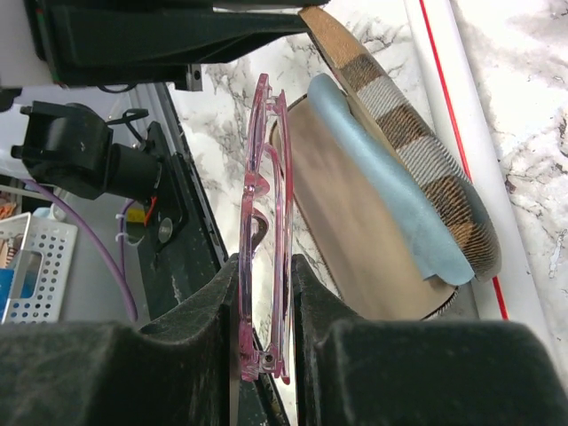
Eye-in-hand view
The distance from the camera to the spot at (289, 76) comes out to 324 mm.
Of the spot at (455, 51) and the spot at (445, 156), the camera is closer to the spot at (445, 156).
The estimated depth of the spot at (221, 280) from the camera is 107 mm.
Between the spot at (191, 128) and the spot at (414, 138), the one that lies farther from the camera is the spot at (191, 128).
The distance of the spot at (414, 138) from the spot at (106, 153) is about 367 mm.
